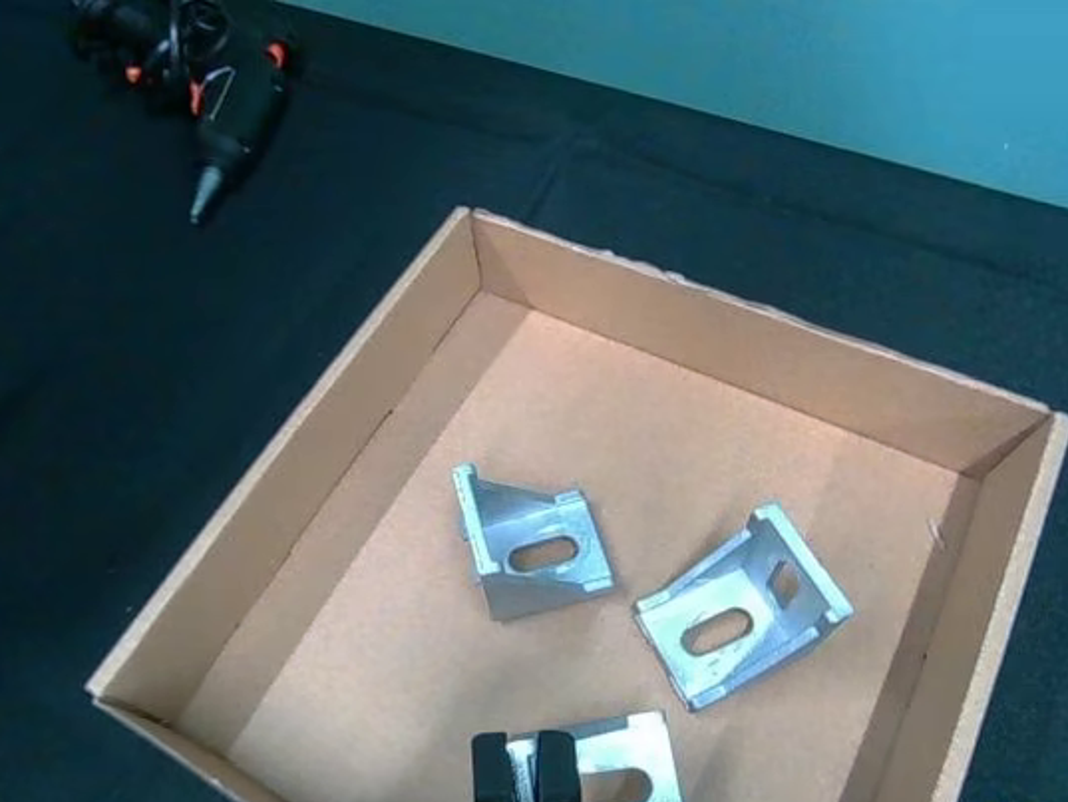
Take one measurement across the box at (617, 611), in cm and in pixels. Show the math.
Physical span ≈ 20.4 cm
Endpoints: (236, 487), (978, 728)
Span in the image = √((978 − 236)² + (728 − 487)²) = 780 px
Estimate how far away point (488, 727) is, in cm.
23.1
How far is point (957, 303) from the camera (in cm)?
28.8
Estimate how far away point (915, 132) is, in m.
0.318
